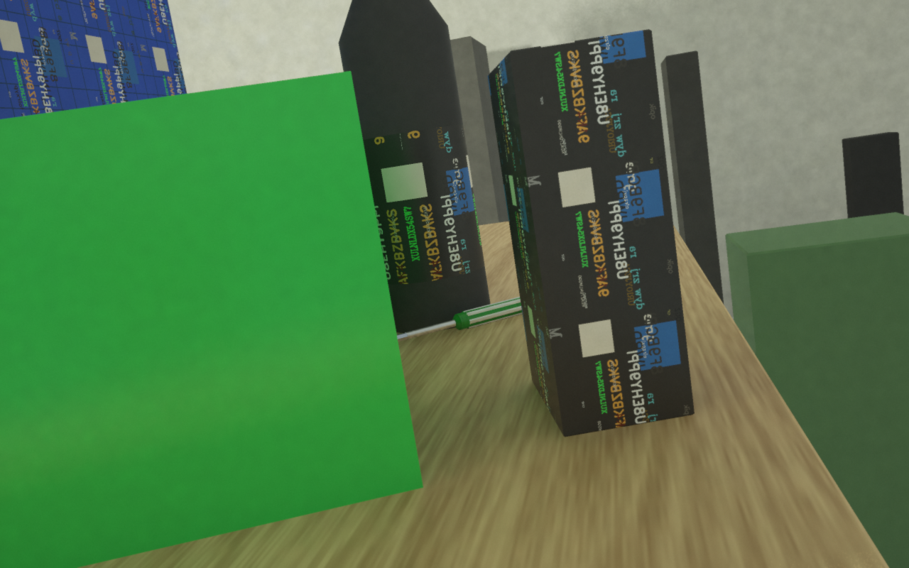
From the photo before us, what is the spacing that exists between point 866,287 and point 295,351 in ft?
4.616

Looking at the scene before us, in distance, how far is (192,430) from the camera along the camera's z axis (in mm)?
303

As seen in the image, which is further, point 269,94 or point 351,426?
point 351,426

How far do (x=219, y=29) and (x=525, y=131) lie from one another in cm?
387.5

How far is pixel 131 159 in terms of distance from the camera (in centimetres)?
28.6

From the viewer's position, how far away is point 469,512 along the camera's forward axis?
11.62 inches

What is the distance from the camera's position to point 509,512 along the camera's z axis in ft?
0.951

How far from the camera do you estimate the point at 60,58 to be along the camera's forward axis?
1.163 meters

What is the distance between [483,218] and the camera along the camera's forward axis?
10.453 ft

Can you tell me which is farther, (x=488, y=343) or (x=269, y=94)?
(x=488, y=343)

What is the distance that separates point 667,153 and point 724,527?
374.4 centimetres

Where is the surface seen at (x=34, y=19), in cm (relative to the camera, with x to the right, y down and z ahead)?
(-60.3, -38.0, 111.9)

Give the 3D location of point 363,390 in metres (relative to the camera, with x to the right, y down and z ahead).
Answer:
(-0.037, 0.043, 0.314)

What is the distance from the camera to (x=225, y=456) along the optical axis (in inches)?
12.07

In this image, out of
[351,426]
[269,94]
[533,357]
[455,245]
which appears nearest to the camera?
[269,94]

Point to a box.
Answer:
(593, 231)

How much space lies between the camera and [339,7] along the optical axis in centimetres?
377.5

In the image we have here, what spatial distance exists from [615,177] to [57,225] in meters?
0.222
